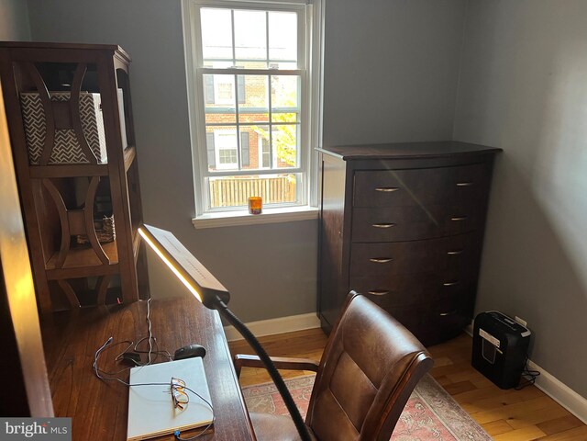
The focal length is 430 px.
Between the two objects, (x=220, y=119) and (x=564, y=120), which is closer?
(x=564, y=120)

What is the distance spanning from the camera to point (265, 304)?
2.89m

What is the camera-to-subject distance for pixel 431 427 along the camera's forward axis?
211 centimetres

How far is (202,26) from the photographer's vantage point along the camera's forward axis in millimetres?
2436

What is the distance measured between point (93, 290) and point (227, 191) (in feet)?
3.23

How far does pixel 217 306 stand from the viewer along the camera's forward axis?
750 millimetres

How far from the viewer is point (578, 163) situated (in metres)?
2.10

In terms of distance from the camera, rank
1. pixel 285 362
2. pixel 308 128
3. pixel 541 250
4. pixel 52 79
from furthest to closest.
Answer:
1. pixel 308 128
2. pixel 541 250
3. pixel 52 79
4. pixel 285 362

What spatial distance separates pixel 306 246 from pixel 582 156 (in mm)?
1611

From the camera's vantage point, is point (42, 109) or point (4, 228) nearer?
point (4, 228)

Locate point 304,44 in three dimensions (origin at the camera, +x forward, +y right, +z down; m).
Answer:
(2.63, 0.07, -1.08)

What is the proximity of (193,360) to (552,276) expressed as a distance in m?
1.93

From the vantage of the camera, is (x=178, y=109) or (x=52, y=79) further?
(x=178, y=109)

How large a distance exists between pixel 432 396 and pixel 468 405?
18 cm

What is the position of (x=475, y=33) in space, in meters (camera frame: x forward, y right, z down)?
(2.70, 1.15, -1.18)

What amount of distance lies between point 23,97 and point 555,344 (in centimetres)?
273

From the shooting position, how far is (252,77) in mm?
2594

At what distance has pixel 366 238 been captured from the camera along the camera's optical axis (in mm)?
2434

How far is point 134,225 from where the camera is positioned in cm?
237

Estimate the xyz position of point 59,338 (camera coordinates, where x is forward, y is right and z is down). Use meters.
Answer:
(1.52, -0.83, 0.42)

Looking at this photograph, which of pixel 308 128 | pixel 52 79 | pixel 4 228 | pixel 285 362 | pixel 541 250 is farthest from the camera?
pixel 308 128

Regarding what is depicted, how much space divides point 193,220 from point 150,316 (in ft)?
3.21

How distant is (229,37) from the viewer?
250 centimetres
